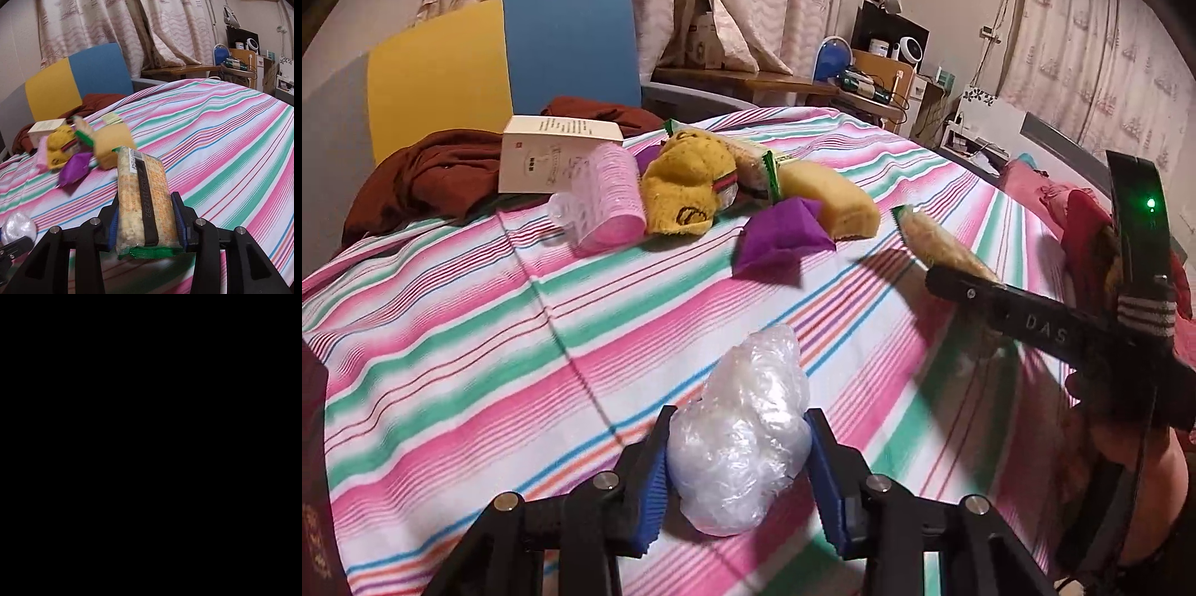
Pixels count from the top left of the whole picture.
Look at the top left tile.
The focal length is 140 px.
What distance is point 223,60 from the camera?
131.9 centimetres

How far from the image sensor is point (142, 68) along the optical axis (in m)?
1.112

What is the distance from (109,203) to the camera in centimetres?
13.9

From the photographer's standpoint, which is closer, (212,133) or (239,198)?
(239,198)

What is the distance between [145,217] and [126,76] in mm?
1000

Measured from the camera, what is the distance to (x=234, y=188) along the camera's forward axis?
12.1 centimetres

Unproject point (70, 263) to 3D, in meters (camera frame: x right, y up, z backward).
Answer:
(-0.075, -0.110, -0.082)

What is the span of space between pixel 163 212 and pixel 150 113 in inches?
10.17

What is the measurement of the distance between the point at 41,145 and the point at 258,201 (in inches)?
13.83

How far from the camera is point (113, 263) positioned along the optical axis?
84 millimetres

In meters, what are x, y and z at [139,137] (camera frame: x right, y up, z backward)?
(-0.014, 0.016, -0.241)

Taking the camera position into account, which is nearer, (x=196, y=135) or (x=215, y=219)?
(x=215, y=219)

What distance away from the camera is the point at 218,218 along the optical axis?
3.99 inches

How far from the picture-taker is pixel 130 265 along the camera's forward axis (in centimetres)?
8.1

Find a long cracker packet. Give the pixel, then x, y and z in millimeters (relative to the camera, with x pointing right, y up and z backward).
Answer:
(145,199), at (-1, -37, -95)

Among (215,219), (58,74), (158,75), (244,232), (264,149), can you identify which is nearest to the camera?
(244,232)

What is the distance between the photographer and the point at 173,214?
0.095m

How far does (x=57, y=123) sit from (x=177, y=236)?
1.085 ft
